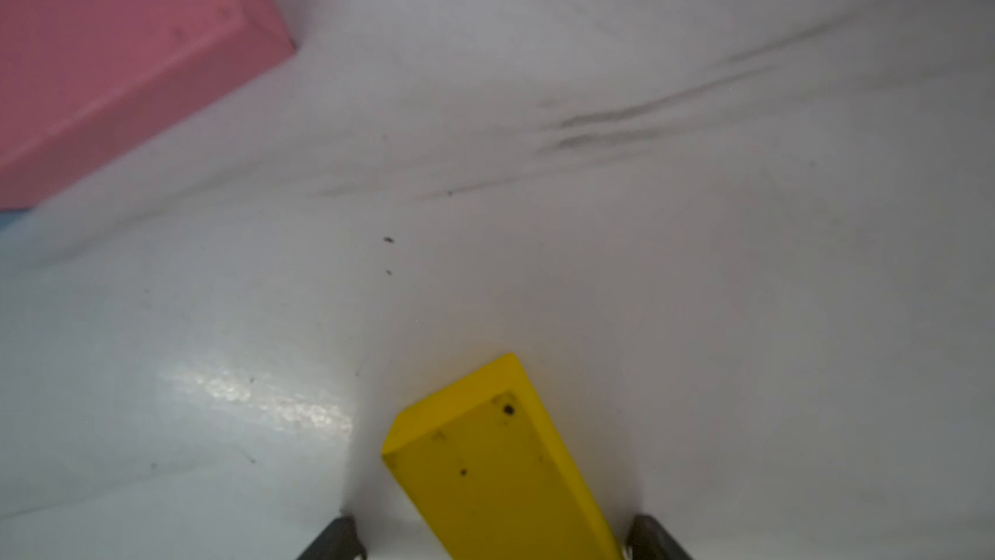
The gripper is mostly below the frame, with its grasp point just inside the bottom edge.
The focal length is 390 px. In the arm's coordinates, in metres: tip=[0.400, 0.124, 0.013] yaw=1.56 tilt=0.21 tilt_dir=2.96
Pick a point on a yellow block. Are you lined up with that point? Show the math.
Yellow block: at (478, 459)
Where the gripper would land: (492, 543)
Offset right in the image ≈ -0.003 m
Offset up in the image ≈ 0.029 m
Image right, in the arm's axes = (cos(yaw), sin(yaw)) = (cos(1.56), sin(1.56)) = (0.011, 1.000)
Image up, in the arm's axes = (-sin(yaw), cos(yaw)) = (-1.000, 0.011)
Move = offset right × image right + offset up × image up = -0.003 × (0.011, 1.000) + 0.029 × (-1.000, 0.011) = (-0.029, -0.003) m
Target = tip + move = (0.400, 0.124) + (-0.029, -0.003) = (0.371, 0.121) m
Length of the move = √((-0.029)² + (-0.003)²) = 0.029 m
Lined up (within 0.02 m)? 0.029 ≥ 0.02, so no
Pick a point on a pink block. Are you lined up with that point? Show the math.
Pink block: at (76, 68)
Where the gripper would land: (492, 543)
Offset right in the image ≈ -0.063 m
Offset up in the image ≈ 0.092 m
Image right, in the arm's axes = (cos(yaw), sin(yaw)) = (cos(1.56), sin(1.56)) = (0.011, 1.000)
Image up, in the arm's axes = (-sin(yaw), cos(yaw)) = (-1.000, 0.011)
Move = offset right × image right + offset up × image up = -0.063 × (0.011, 1.000) + 0.092 × (-1.000, 0.011) = (-0.093, -0.062) m
Target = tip + move = (0.400, 0.124) + (-0.093, -0.062) = (0.307, 0.062) m
Length of the move = √((-0.093)² + (-0.062)²) = 0.112 m
Lined up (within 0.02 m)? 0.112 ≥ 0.02, so no
